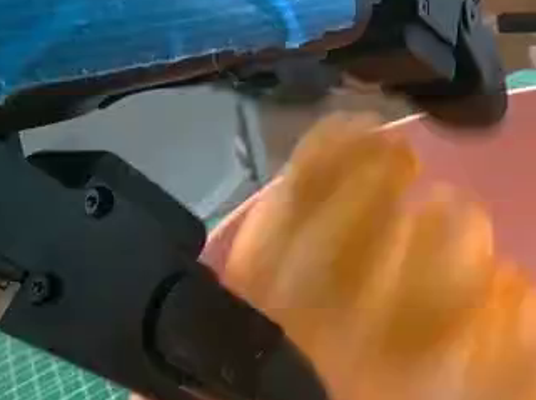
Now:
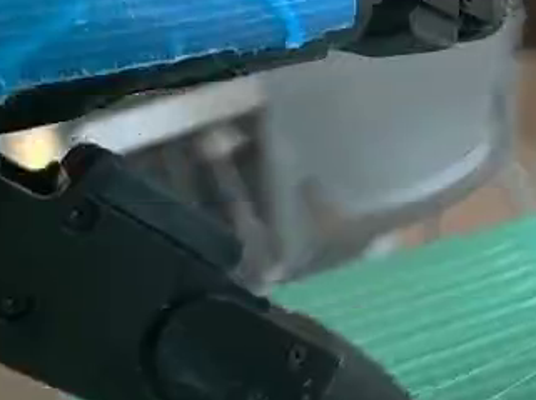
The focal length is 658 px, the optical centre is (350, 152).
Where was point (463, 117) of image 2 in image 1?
[208, 147]
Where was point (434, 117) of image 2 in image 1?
[177, 152]
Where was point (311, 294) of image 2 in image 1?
out of view
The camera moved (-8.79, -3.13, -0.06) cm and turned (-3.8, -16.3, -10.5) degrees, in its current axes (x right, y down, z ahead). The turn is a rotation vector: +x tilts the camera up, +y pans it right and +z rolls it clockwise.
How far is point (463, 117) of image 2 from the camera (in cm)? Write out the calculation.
Match in image 1: (208, 147)
Lens distortion: small
Corrected for the turn = (208, 147) rotated by (3.8, 16.3, 10.5) degrees = (404, 95)
Parallax in x = 404 - 463 = -59 px
Pixels from centre = 404 - 350 = 54 px
Depth = (focal length × move right - pixels from centre × move ahead) / parallax = (658 × (-8.79) - 54 × (-0.06)) / (-59) = (-5783.82 - (-3.24)) / (-59) = -5780.58 / (-59) = 98.0 cm
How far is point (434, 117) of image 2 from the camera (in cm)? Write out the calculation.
Match in image 1: (177, 152)
Lens distortion: small
Corrected for the turn = (177, 152) rotated by (3.8, 16.3, 10.5) degrees = (374, 95)
Parallax in x = 374 - 434 = -60 px
Pixels from centre = 374 - 350 = 24 px
Depth = (focal length × move right - pixels from centre × move ahead) / parallax = (658 × (-8.79) - 24 × (-0.06)) / (-60) = (-5783.82 - (-1.44)) / (-60) = -5782.38 / (-60) = 96.4 cm
